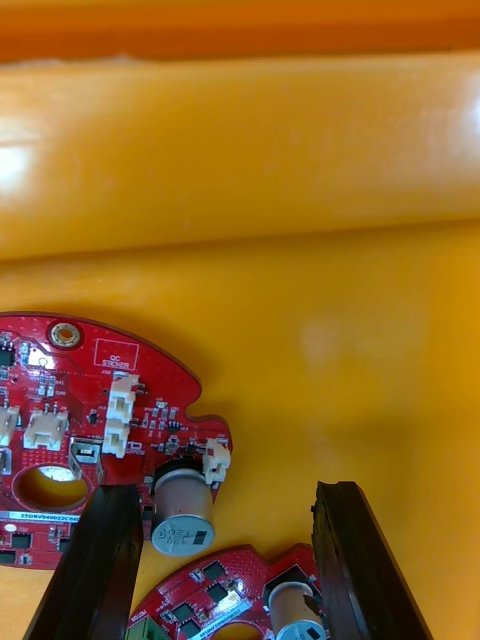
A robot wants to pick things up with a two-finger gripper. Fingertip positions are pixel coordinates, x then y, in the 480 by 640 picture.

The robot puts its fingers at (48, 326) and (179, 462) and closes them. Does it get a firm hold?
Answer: No

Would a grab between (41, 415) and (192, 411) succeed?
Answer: Yes

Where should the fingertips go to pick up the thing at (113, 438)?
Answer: [[58, 413], [176, 419]]

